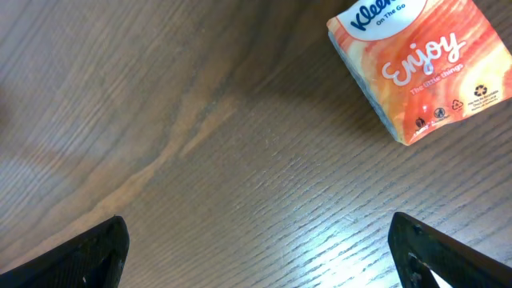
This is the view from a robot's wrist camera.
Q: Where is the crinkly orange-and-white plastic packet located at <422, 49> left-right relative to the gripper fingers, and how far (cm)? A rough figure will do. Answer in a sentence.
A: Lining my fingers up with the crinkly orange-and-white plastic packet located at <422, 49> takes a sideways move of 7 cm right.
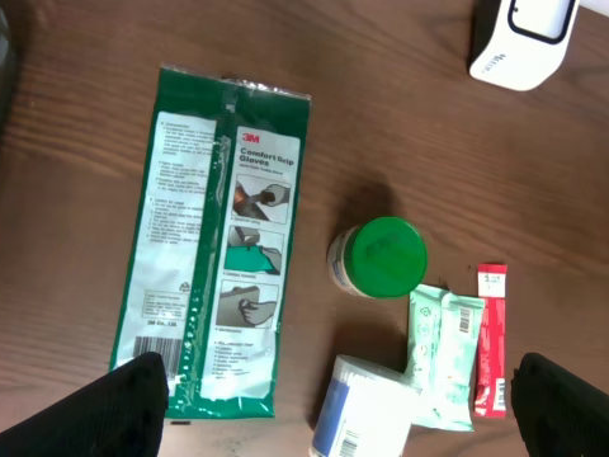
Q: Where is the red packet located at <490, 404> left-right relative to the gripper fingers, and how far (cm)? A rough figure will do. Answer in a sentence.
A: Lining my fingers up with the red packet located at <490, 404> takes a sideways move of 15 cm right.
